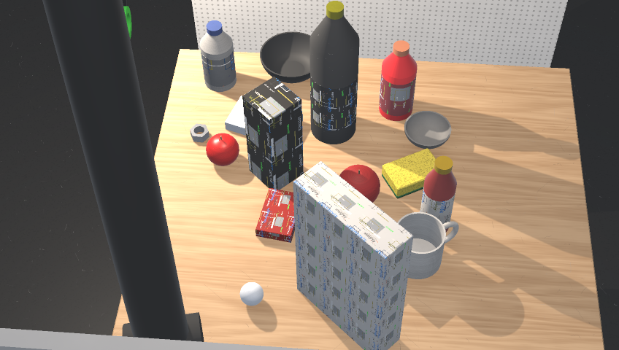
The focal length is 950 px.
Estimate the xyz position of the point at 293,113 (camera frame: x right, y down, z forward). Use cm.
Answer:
(-2.8, -10.6, 162.5)

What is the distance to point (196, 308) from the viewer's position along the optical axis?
5.252ft

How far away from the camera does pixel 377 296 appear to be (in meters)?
1.389

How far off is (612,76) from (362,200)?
6.295 feet

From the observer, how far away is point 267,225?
167.9cm

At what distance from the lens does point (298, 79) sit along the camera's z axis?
1877mm

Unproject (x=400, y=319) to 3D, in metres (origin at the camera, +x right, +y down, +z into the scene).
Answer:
(0.144, 0.229, 1.500)

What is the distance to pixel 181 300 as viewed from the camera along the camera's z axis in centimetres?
133.3

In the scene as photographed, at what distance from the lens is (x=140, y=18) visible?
3.217m

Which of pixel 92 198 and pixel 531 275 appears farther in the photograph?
pixel 92 198

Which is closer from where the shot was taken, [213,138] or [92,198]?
[213,138]

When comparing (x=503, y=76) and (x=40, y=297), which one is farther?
(x=40, y=297)

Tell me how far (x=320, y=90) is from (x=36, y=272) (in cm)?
123.4

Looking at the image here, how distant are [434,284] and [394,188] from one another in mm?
203

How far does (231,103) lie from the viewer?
1.891 metres

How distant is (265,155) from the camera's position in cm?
168.6

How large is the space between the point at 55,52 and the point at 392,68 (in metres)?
1.695
